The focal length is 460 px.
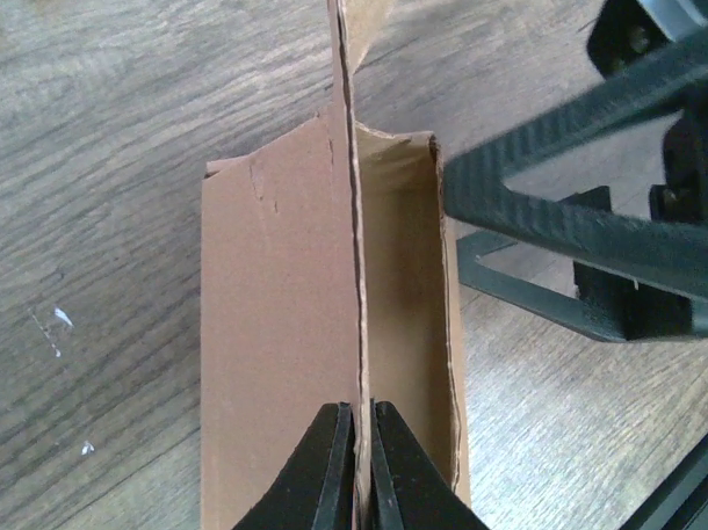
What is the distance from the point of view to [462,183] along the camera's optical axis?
114mm

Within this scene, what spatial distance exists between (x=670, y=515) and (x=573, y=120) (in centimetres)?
25.8

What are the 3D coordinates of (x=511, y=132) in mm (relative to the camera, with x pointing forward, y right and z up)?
(111, 39, 33)

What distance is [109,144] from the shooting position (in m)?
0.24

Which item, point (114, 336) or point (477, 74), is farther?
point (477, 74)

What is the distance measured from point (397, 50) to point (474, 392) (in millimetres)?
215

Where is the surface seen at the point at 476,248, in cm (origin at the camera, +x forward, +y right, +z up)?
(19.8, 5.3, 0.7)

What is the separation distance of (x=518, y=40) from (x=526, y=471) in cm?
27.5

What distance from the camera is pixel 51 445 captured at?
209 millimetres

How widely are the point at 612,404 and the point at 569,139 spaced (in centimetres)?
21.5

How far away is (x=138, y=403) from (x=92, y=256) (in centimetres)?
7.8

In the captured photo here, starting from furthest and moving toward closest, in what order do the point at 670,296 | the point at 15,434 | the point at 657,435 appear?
1. the point at 657,435
2. the point at 15,434
3. the point at 670,296

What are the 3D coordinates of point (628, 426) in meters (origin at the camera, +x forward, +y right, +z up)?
(0.261, 0.159, -0.094)

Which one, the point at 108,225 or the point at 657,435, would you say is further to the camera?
the point at 657,435

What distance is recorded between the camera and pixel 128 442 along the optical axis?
0.21 m

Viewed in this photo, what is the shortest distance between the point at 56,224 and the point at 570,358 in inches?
11.44

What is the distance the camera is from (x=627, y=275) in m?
0.10

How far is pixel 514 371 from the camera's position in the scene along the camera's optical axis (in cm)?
25.6

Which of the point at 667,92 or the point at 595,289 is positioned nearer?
the point at 667,92

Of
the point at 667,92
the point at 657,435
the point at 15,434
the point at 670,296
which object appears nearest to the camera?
the point at 667,92

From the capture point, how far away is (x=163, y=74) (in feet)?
0.85

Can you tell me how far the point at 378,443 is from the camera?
0.242ft

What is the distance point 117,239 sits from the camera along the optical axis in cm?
23.5
